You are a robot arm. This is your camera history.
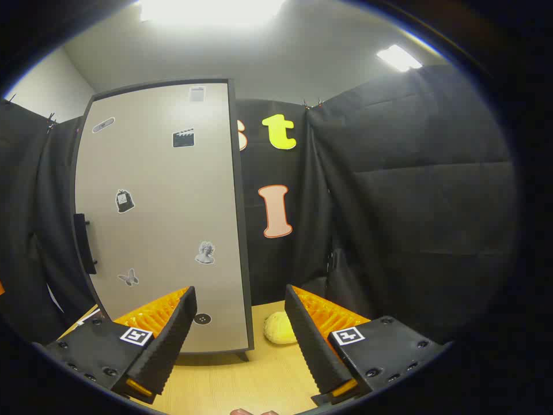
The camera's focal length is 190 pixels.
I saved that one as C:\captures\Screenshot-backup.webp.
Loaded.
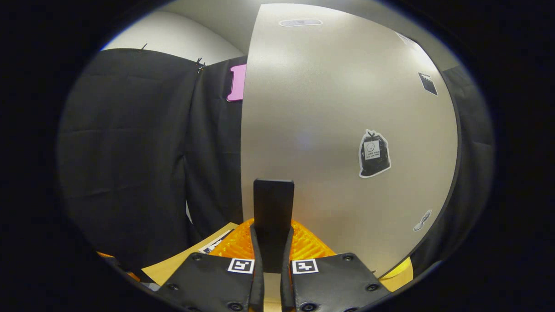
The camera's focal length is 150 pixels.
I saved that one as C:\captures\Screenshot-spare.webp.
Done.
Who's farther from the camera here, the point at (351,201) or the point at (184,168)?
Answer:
The point at (184,168).
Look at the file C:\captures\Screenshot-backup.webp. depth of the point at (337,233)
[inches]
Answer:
33.6 inches.
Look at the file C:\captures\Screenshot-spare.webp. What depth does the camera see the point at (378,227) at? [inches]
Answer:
5.1 inches.
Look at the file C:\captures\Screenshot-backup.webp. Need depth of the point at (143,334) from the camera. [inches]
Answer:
1.9 inches.
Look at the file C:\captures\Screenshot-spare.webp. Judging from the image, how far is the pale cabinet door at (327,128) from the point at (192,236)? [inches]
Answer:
51.8 inches.
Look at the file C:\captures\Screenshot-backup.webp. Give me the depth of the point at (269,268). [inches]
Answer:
44.7 inches.
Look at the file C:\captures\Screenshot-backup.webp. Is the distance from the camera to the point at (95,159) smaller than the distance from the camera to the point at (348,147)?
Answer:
Yes.
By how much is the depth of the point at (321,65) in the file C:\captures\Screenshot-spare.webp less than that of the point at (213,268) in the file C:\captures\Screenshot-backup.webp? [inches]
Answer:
8.8 inches.
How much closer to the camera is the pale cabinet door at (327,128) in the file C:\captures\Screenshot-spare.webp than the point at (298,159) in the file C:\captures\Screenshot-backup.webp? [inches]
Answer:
39.1 inches.
